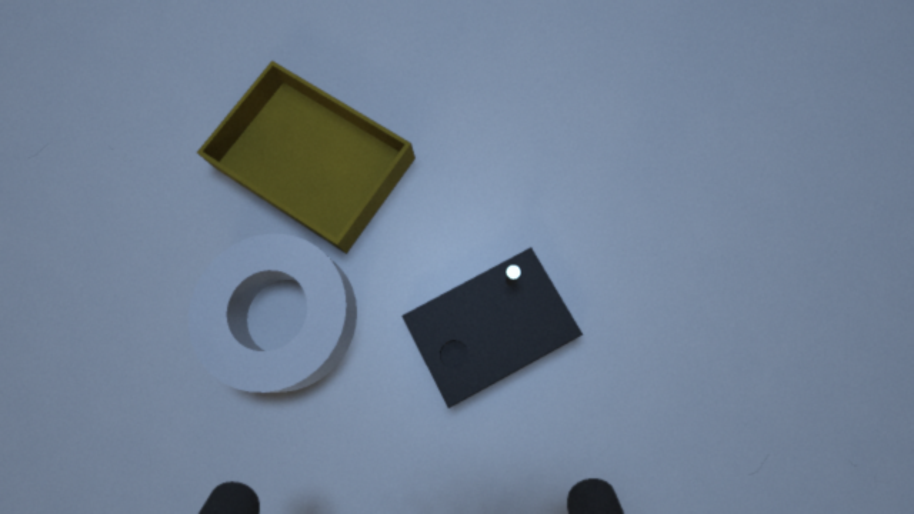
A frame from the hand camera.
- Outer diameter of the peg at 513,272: 0.5 cm
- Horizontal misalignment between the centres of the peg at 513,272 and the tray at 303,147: 10.5 cm
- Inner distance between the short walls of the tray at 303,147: 7.3 cm
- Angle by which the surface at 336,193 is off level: 0 degrees
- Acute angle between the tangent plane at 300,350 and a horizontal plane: 0 degrees
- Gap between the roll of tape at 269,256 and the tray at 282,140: 0.5 cm
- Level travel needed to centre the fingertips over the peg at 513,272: 7.9 cm
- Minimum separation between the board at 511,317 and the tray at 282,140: 3.8 cm
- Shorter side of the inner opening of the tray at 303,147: 5.0 cm
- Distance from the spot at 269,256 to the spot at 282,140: 6.2 cm
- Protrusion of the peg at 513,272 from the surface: 1.5 cm
